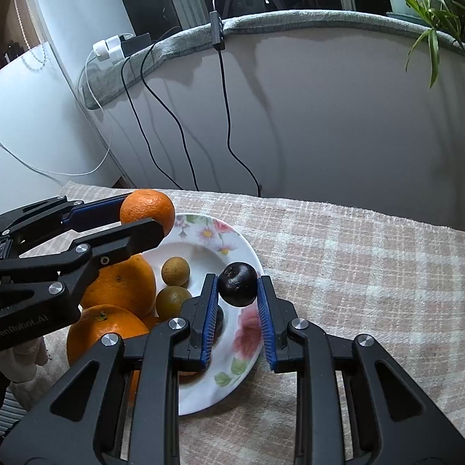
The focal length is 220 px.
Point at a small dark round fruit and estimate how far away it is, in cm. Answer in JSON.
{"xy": [238, 284], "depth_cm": 11.7}
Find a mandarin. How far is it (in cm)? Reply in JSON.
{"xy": [148, 209], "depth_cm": 12.4}
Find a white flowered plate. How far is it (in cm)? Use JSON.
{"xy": [234, 236], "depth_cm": 18.0}
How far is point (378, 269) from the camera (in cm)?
16.1
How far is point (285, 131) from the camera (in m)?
0.351
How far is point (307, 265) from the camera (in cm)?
18.3
